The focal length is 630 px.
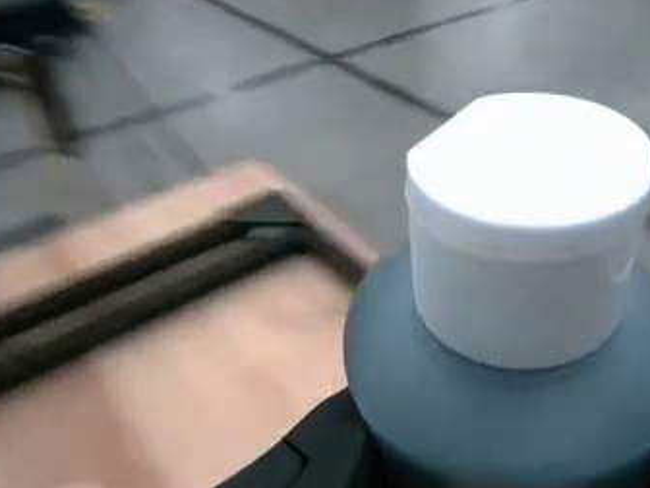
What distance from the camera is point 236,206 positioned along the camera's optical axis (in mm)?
615

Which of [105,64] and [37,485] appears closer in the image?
[37,485]

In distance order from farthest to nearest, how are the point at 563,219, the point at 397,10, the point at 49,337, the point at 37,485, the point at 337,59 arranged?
the point at 397,10 > the point at 337,59 > the point at 49,337 > the point at 37,485 > the point at 563,219

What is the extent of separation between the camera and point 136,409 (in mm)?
460

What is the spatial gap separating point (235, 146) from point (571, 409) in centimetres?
265.7

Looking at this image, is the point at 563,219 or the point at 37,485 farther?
the point at 37,485

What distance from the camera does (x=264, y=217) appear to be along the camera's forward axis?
0.592 m

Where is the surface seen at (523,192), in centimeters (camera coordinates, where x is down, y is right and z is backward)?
(-0.5, 2.0, -6.3)

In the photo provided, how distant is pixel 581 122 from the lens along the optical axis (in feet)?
0.231

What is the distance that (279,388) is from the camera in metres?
0.455

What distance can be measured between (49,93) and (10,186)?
1.471 metres

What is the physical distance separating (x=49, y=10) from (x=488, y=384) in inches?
34.76

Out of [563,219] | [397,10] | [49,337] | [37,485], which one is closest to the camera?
[563,219]

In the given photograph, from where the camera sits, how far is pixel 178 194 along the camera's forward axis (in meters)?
0.682

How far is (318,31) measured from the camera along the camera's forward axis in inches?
143.90

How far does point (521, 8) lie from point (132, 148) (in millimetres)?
2346

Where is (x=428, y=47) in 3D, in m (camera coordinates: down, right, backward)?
(-1.032, 0.552, -3.329)

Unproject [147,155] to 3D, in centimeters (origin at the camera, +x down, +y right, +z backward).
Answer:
(-34.4, -68.2, -268.4)

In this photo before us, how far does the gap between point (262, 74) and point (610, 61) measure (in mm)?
1722

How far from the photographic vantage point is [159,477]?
1.350ft

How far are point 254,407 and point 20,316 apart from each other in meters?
0.213

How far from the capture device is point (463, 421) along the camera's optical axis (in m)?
0.070
